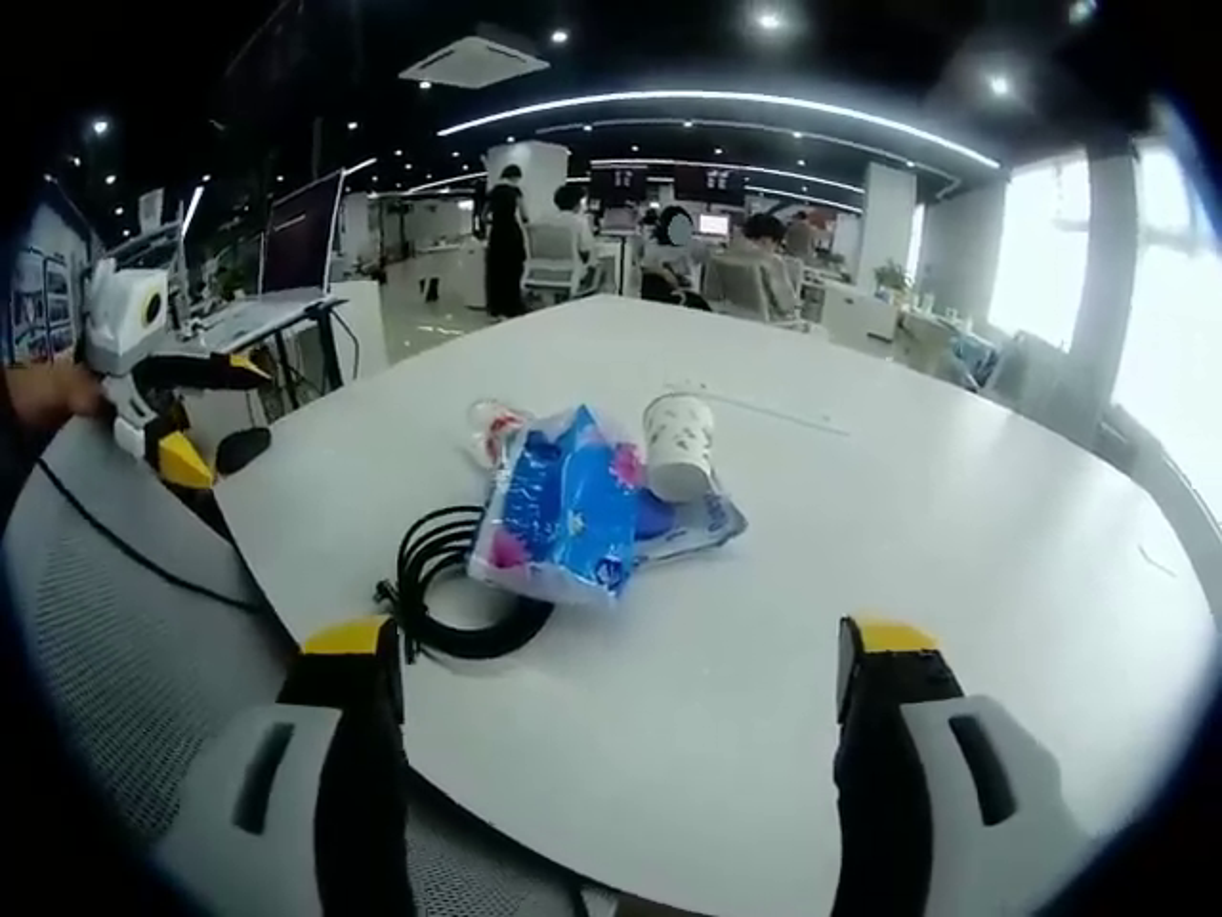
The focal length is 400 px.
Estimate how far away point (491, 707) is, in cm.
19.3
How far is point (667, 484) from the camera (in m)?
0.339
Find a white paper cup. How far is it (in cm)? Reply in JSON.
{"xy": [676, 419], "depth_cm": 35.3}
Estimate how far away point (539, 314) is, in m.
0.976
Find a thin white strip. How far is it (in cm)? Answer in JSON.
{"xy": [842, 186], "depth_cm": 394.9}
